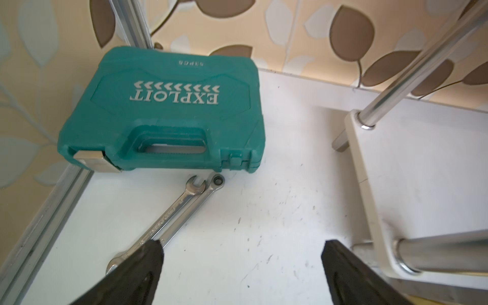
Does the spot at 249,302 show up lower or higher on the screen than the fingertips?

In the frame, the spot at 249,302 appears lower than the fingertips.

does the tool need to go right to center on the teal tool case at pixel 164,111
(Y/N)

N

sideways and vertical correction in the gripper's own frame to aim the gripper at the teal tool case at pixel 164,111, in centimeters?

The gripper should go 10.3 cm left and 3.2 cm up.

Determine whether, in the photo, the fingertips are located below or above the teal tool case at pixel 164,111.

In the photo, the fingertips are below the teal tool case at pixel 164,111.

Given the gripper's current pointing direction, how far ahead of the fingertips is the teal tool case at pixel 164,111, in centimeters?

15.9 cm or so.

